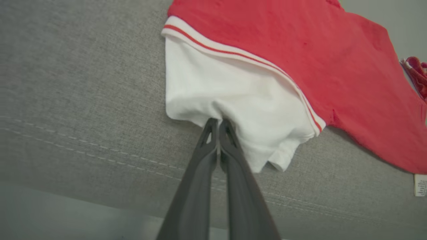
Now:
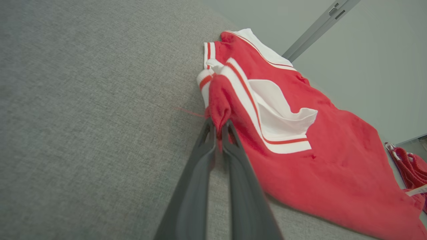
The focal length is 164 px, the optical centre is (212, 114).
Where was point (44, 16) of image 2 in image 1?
out of view
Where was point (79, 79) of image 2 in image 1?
out of view
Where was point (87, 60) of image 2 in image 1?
out of view
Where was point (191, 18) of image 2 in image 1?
out of view
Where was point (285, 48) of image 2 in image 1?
out of view
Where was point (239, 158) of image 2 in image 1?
on the gripper
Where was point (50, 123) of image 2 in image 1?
out of view
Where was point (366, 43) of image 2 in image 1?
out of view
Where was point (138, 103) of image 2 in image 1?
out of view
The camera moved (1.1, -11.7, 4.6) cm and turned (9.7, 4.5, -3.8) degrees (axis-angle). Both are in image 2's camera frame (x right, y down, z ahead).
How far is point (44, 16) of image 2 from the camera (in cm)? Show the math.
Match in image 1: out of view, so can't triangulate
Depth ≈ 12.9 cm
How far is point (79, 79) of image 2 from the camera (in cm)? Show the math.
Match in image 1: out of view, so can't triangulate
Depth ≈ 11.7 cm
